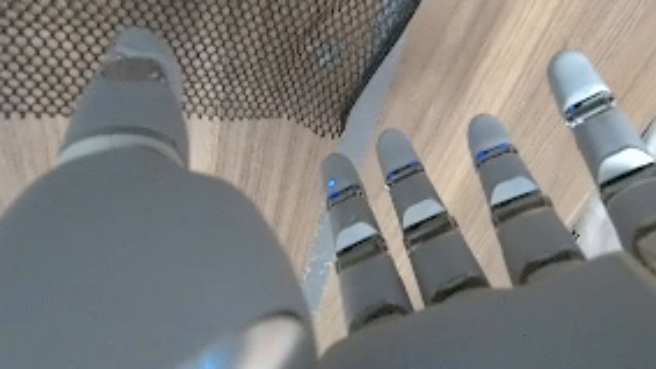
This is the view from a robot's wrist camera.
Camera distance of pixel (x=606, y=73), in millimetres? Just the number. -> 313
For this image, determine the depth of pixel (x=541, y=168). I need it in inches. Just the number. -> 14
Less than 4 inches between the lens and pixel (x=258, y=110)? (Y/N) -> N
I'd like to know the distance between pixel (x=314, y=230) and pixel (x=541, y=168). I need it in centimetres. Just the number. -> 17
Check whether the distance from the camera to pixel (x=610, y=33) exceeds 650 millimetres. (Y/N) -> N
